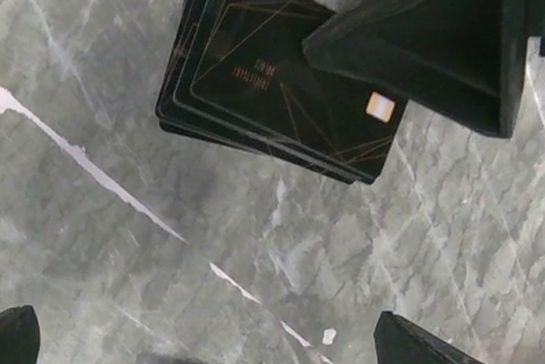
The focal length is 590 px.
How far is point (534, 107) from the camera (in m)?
0.271
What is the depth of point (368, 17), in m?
0.186
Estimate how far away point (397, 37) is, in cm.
18.9
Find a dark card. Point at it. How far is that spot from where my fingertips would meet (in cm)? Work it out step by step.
Where the fingertips would meet: at (204, 324), depth ≈ 14.9 cm
Dark card: at (309, 106), depth ≈ 22.5 cm
Forward = object depth - fingertip depth = 22.5 - 14.9 = 7.6 cm
Right of the fingertips ≈ 3.7 cm
Down from the fingertips ≈ -7.4 cm
Distance = √(forward² + right² + down²) = √(7.6² + 3.7² + (-7.4)²) = 11.2 cm
